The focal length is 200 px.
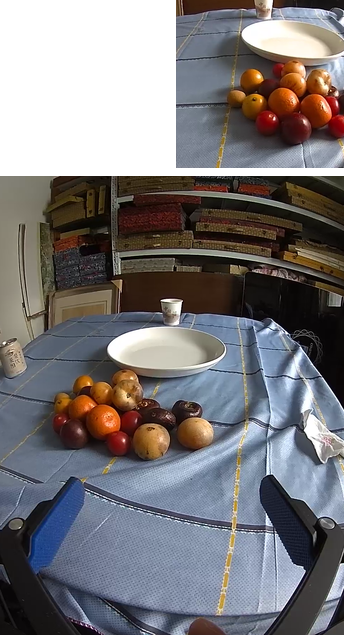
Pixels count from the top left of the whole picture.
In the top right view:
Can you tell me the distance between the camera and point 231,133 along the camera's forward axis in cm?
25.1

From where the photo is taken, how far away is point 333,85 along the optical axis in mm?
357

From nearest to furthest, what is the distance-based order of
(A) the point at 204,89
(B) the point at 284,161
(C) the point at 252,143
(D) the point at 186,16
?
(B) the point at 284,161 < (C) the point at 252,143 < (A) the point at 204,89 < (D) the point at 186,16

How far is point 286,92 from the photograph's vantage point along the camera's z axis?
0.853ft

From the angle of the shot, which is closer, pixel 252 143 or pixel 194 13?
pixel 252 143

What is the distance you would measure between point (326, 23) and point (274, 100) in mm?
546

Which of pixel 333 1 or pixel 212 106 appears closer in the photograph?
pixel 212 106

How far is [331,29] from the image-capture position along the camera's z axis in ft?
2.056

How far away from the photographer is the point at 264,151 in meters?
0.225

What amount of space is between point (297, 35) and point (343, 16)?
33.2cm

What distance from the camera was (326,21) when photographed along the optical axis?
2.302 ft

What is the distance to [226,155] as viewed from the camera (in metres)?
0.219

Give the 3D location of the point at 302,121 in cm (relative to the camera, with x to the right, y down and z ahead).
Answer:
(5.2, 4.4, 22.8)

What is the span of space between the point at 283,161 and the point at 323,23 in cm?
60.1

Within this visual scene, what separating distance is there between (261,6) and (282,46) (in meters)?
0.263

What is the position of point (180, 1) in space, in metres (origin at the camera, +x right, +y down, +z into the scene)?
(-0.577, -0.640, 1.294)

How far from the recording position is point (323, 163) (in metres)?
0.205

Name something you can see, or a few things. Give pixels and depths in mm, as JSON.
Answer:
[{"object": "blue checked tablecloth", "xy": [177, 128], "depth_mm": 258}]
